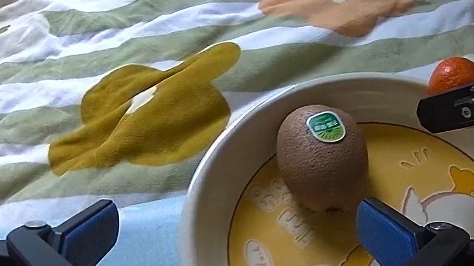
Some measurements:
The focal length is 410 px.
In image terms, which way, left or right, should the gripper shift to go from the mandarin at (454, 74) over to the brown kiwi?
left
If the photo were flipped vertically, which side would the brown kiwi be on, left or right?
right
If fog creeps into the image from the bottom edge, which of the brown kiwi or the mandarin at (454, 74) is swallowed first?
the brown kiwi
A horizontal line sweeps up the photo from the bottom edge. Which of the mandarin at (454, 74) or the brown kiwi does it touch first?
the brown kiwi
